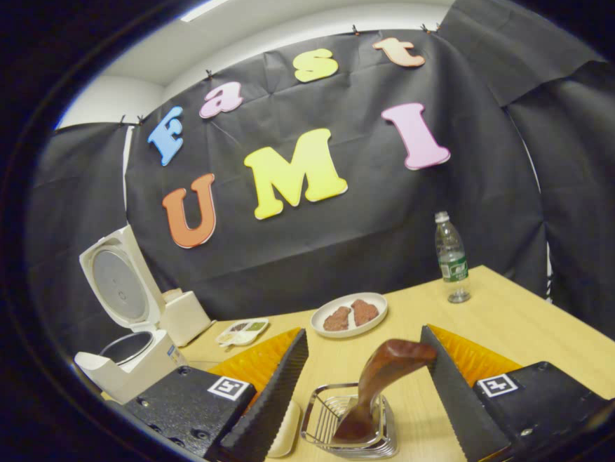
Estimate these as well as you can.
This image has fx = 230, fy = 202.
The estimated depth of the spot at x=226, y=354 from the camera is 0.509 m.
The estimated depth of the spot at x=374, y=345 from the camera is 0.386 m.
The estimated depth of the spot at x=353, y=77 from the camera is 0.730 m.
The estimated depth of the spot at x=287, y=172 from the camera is 0.811 m.
